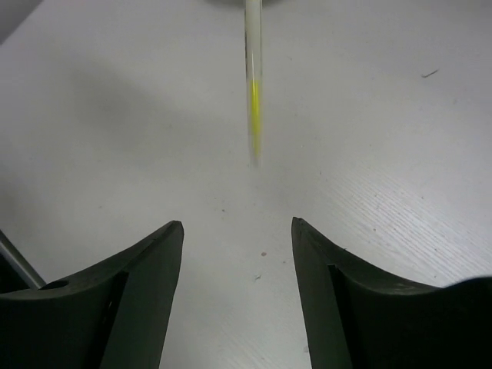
Query: How far would my fingertips travel in a straight line to get to the yellow pen?
Result: 34.0cm
